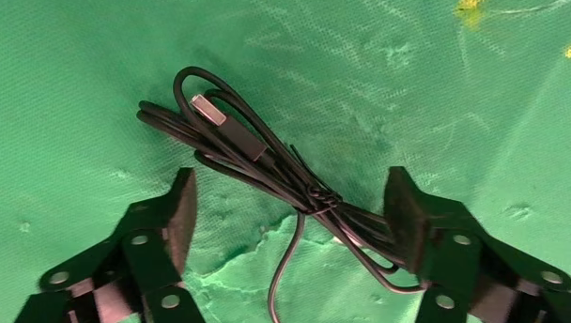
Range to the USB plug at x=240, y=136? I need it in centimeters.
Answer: 13.9
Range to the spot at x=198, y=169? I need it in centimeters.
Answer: 15.5
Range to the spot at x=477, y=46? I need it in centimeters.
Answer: 14.1
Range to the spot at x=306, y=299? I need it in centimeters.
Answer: 19.6
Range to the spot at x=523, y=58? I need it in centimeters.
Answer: 14.6
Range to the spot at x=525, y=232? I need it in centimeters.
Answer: 18.1
